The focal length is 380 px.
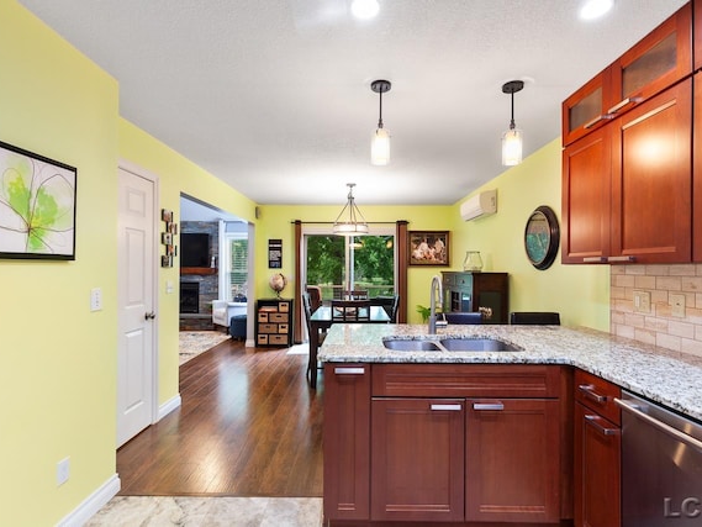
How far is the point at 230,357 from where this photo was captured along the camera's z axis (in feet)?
18.1

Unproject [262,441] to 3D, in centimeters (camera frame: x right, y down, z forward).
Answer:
(-65, 131, 283)

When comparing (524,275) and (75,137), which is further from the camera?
(524,275)

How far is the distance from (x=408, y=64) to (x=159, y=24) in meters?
1.16

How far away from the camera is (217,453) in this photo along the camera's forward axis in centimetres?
266

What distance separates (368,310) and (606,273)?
7.93 ft

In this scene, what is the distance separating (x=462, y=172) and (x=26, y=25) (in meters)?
3.65

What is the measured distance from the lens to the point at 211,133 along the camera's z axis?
9.88ft

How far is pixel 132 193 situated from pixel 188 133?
24.3 inches

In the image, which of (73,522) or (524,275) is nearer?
(73,522)

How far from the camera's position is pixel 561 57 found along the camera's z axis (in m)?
1.89

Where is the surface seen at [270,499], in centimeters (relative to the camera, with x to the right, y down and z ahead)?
(-44, 130, 213)

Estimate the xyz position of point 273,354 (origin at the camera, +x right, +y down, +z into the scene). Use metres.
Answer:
(-1.13, 1.33, 5.62)

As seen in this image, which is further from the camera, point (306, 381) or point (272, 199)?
point (272, 199)

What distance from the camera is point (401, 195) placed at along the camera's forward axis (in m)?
5.56

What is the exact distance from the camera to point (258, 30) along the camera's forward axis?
1.69m

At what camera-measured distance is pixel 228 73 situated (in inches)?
81.6

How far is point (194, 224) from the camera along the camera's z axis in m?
8.26

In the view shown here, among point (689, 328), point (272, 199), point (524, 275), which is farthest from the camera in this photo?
point (272, 199)

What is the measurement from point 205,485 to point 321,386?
1859 millimetres

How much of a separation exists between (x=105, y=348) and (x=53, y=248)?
2.18 feet

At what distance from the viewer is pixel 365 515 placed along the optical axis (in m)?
1.78

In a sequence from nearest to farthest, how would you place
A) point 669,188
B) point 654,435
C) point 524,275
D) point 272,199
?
point 654,435
point 669,188
point 524,275
point 272,199
